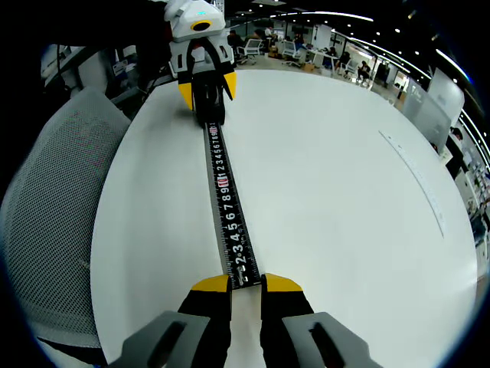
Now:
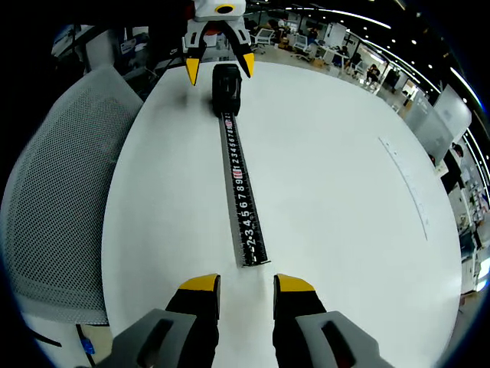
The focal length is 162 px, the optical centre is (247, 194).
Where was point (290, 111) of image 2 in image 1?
[282, 115]
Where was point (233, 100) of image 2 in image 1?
[216, 108]
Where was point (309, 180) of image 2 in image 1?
[308, 186]
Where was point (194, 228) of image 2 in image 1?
[180, 250]
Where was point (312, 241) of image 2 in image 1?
[316, 257]
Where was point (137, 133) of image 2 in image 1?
[125, 152]
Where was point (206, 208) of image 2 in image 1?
[192, 227]
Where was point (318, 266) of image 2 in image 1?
[325, 284]
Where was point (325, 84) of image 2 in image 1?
[318, 86]
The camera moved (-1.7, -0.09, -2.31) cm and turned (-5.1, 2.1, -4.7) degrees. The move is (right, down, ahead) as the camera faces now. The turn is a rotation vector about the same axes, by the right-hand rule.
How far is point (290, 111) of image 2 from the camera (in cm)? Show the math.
In image 1: (282, 115)
Lens distortion: too large to triangulate
Estimated depth ~ 28.0 cm
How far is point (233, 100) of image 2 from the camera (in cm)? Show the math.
In image 1: (216, 108)
Lens distortion: too large to triangulate
Estimated depth ~ 23.5 cm
